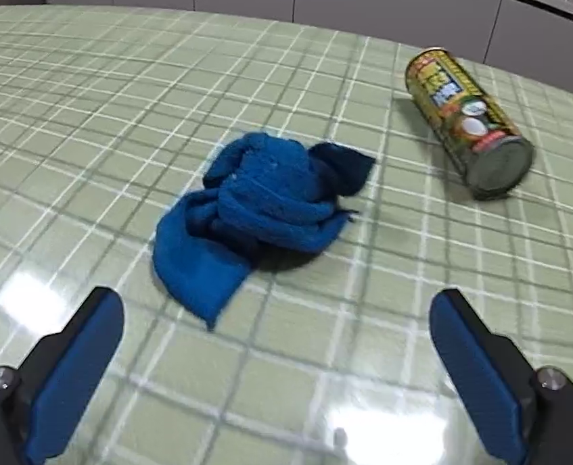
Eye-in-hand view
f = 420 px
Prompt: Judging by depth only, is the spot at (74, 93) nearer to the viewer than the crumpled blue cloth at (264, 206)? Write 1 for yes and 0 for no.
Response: 0

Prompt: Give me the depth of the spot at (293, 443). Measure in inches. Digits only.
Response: 6.1

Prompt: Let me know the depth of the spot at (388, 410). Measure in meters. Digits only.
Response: 0.167

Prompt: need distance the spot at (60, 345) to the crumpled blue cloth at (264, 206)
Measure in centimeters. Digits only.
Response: 12.8

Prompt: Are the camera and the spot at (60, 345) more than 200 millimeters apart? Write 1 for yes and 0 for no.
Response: 0

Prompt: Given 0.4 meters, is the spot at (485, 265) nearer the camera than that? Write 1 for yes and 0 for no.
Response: 1

